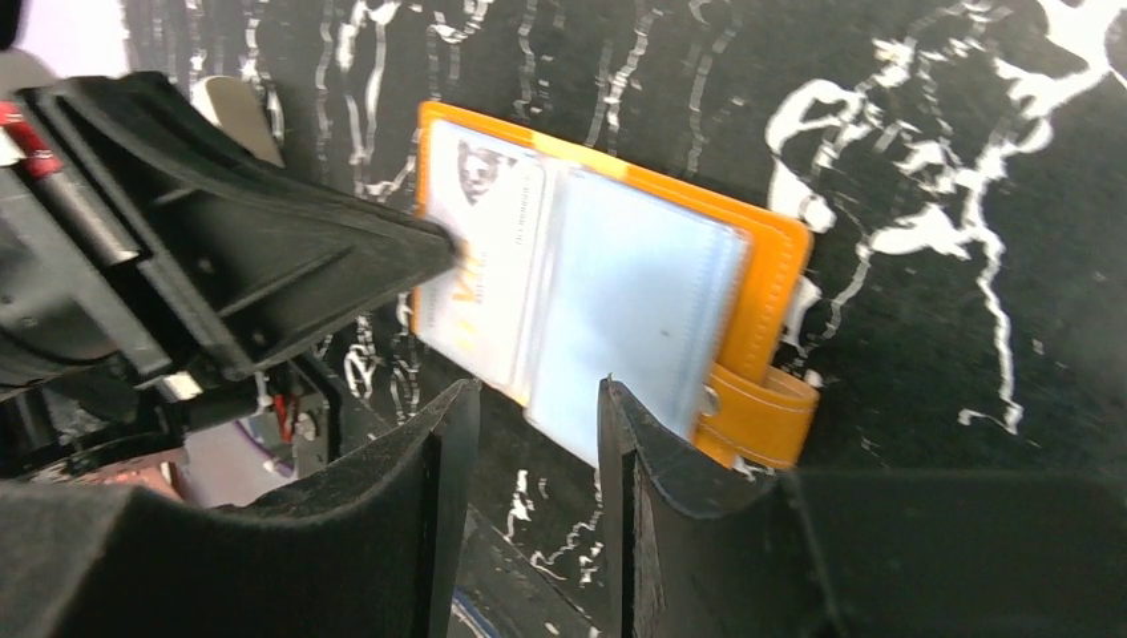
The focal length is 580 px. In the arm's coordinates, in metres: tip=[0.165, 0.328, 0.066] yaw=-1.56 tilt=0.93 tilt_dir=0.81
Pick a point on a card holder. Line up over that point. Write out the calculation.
Card holder: at (623, 278)
Going straight down, the gripper lands at: (623, 357)
Gap right in the image: about -0.001 m
Gap up in the image: about 0.024 m
Image right, in the arm's axes = (cos(yaw), sin(yaw)) = (cos(-1.56), sin(-1.56)) = (0.011, -1.000)
Image up, in the arm's axes = (-sin(yaw), cos(yaw)) = (1.000, 0.011)
Move = gap right * image right + gap up * image up = -0.001 * (0.011, -1.000) + 0.024 * (1.000, 0.011) = (0.024, 0.001) m
Goal = tip + move = (0.165, 0.328) + (0.024, 0.001) = (0.189, 0.329) m
Distance to move = sqrt(0.024^2 + 0.001^2) = 0.024 m
Already lined up (within 0.02 m)? 0.024 >= 0.02, so no
